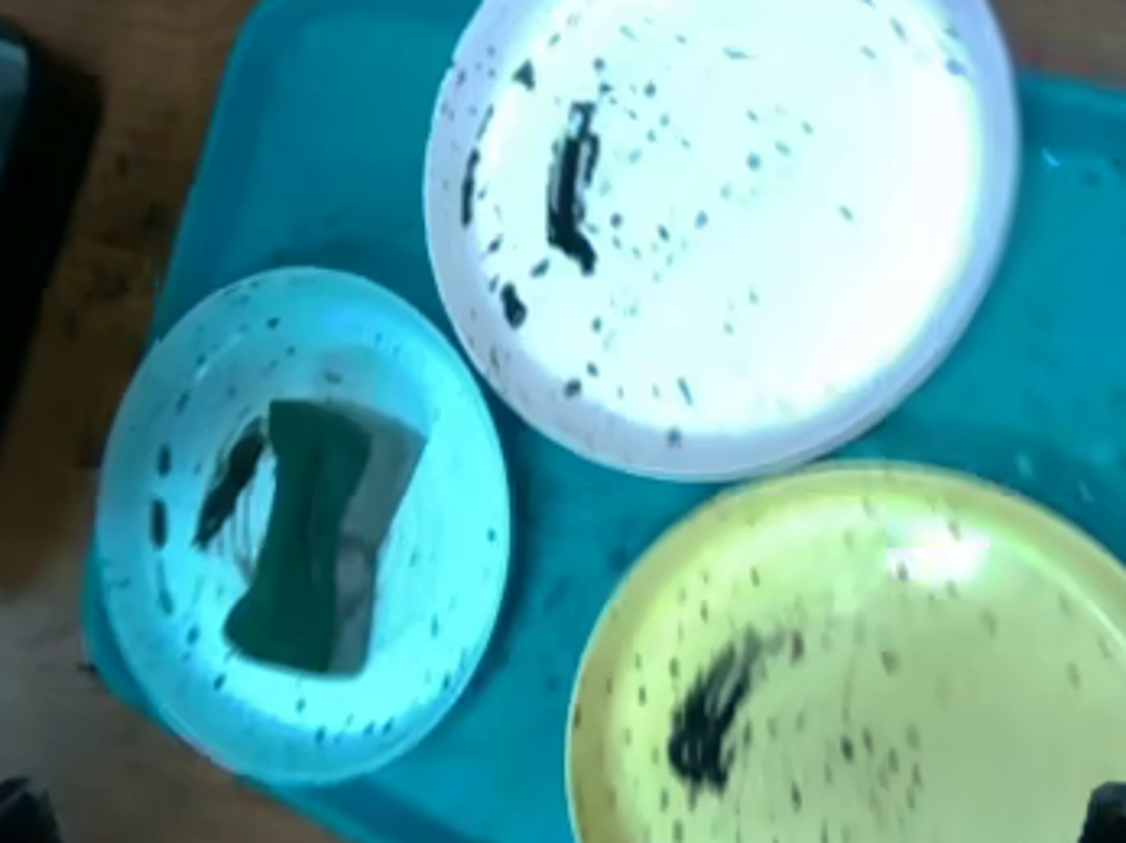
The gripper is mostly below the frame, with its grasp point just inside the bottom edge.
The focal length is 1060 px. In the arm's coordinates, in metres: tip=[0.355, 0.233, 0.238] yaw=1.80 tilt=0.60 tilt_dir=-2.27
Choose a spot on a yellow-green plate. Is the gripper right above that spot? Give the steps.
Yellow-green plate: pixel (897, 750)
Where the gripper would land: (870, 603)
Offset right in the image ≈ 0.007 m
Offset up in the image ≈ -0.043 m
Image right, in the arm's axes = (cos(yaw), sin(yaw)) = (cos(1.80), sin(1.80)) = (-0.227, 0.974)
Image up, in the arm's axes = (-sin(yaw), cos(yaw)) = (-0.974, -0.227)
Move = offset right × image right + offset up × image up = 0.007 × (-0.227, 0.974) + (-0.043) × (-0.974, -0.227) = (0.040, 0.017) m
New position = tip + move = (0.355, 0.233) + (0.040, 0.017) = (0.395, 0.250) m
Length of the move = √(0.040² + 0.017²) = 0.043 m
Lined up (within 0.02 m)? 0.043 ≥ 0.02, so no
